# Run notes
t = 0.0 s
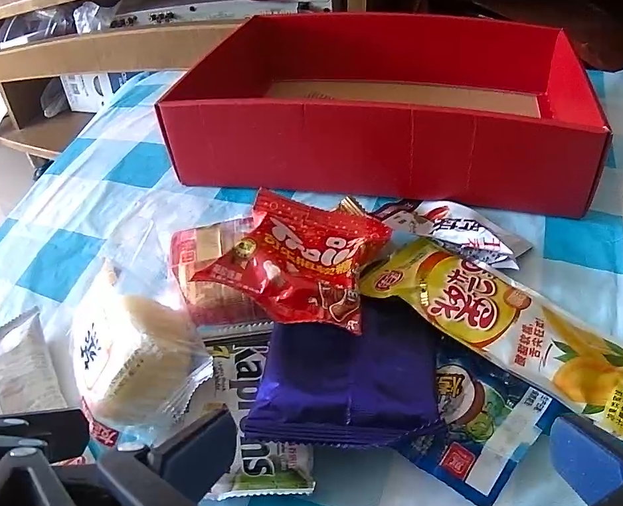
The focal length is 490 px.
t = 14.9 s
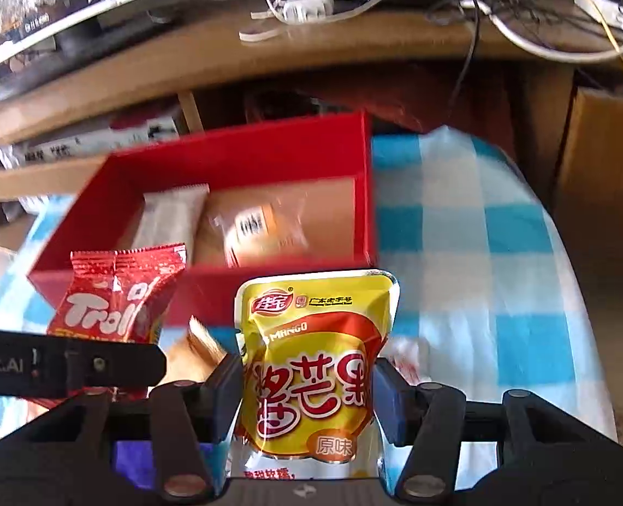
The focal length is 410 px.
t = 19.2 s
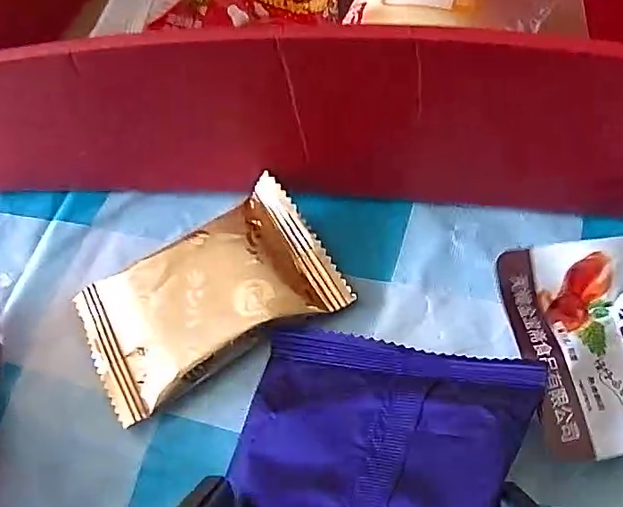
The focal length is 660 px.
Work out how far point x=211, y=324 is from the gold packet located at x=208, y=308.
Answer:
0.5 centimetres
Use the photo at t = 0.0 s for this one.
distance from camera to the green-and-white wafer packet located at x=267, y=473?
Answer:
19.1 centimetres
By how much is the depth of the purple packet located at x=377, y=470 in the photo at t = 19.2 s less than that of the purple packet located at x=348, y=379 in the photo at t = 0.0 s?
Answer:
6.3 centimetres
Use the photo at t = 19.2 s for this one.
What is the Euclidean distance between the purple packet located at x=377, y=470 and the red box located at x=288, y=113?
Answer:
10.6 centimetres
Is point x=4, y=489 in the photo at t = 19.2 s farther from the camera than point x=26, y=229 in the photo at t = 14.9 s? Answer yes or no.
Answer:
No
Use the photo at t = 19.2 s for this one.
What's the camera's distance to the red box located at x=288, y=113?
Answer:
19.1 centimetres
